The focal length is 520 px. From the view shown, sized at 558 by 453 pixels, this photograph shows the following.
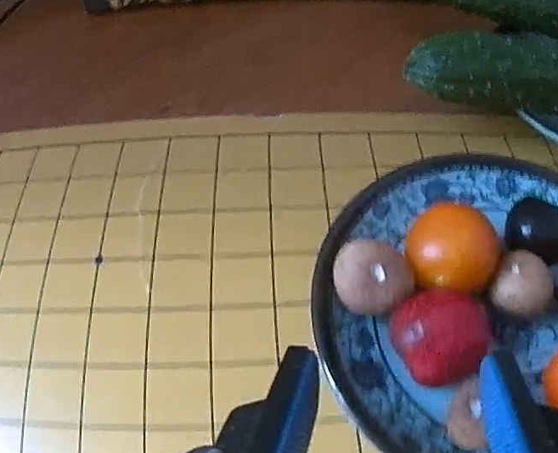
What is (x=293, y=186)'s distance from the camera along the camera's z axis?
22.6 centimetres

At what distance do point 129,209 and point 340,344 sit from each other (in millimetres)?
109

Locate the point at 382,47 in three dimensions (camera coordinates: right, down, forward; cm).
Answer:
(5.9, -10.8, 29.8)

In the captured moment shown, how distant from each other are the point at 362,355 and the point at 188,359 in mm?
61

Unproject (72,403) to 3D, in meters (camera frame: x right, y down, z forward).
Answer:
(-0.076, 0.061, 0.169)

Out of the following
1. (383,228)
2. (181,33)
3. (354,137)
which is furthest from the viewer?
(181,33)

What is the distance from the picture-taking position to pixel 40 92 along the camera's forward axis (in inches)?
11.00

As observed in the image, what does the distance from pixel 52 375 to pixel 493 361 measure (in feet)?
0.50

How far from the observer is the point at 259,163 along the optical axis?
235 mm

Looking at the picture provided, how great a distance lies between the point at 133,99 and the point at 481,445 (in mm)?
233

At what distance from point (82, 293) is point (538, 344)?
6.91 inches

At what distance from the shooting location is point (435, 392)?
0.16m

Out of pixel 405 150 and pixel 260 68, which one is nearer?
pixel 405 150

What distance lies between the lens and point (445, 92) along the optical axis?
21.4 centimetres

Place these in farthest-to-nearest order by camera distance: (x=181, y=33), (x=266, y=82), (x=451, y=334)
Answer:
(x=181, y=33), (x=266, y=82), (x=451, y=334)

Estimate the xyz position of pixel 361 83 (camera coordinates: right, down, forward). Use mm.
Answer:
(43, -78, 275)

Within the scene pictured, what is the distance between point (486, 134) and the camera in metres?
0.25

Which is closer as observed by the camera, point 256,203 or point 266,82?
point 256,203

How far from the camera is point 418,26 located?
31.6 cm

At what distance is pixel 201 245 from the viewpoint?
8.21 inches

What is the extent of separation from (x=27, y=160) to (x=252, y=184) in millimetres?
118

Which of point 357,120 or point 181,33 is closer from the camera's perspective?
point 357,120

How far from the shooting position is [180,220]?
0.708 ft
